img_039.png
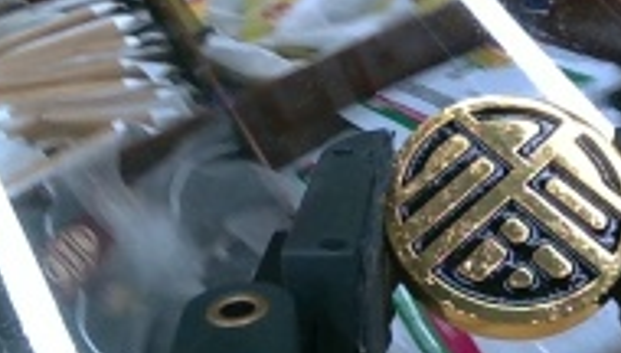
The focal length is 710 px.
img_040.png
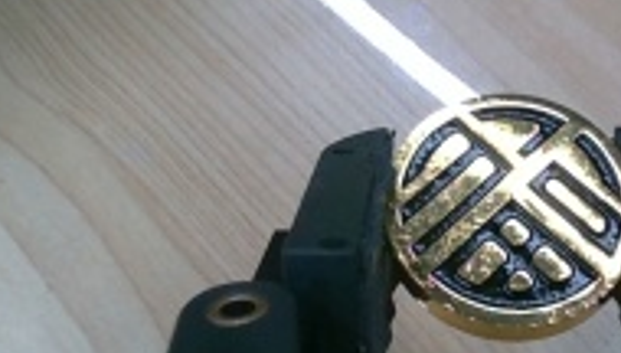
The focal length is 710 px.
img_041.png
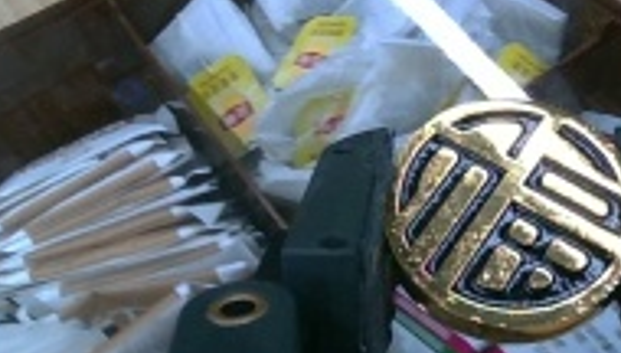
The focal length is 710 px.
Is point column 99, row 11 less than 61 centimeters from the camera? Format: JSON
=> {"result": true}
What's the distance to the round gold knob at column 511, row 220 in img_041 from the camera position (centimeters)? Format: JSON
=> {"result_cm": 8.8}
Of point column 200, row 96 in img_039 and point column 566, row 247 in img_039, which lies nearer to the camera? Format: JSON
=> {"result": "point column 566, row 247 in img_039"}
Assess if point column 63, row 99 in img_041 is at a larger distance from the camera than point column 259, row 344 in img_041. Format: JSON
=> {"result": true}
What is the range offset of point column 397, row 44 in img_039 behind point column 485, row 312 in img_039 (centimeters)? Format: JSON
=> {"result_cm": 16.1}
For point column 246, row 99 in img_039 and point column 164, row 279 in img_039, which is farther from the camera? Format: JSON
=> {"result": "point column 246, row 99 in img_039"}
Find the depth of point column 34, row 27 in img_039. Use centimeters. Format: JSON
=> {"result_cm": 26.7}
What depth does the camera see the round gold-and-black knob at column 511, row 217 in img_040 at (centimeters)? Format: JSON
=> {"result_cm": 8.6}
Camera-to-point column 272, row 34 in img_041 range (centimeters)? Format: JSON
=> {"result_cm": 26.4}
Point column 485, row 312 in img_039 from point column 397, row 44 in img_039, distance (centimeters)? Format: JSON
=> {"result_cm": 17.3}
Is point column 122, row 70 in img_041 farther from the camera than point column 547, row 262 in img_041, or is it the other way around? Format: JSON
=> {"result": "point column 122, row 70 in img_041"}
